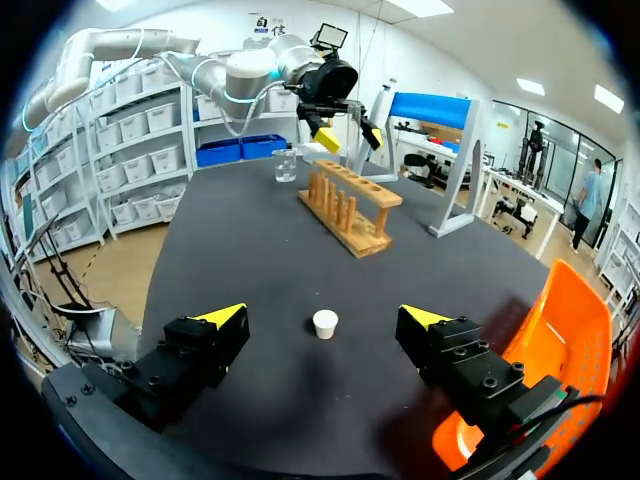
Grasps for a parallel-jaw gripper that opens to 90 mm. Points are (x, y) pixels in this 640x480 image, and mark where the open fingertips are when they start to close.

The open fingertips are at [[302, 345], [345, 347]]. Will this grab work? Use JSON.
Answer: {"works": false, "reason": "slips"}

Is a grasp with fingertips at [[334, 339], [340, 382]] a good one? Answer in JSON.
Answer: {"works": false, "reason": "finger_hits_object"}

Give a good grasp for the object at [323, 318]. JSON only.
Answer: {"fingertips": [[303, 327], [346, 330]]}

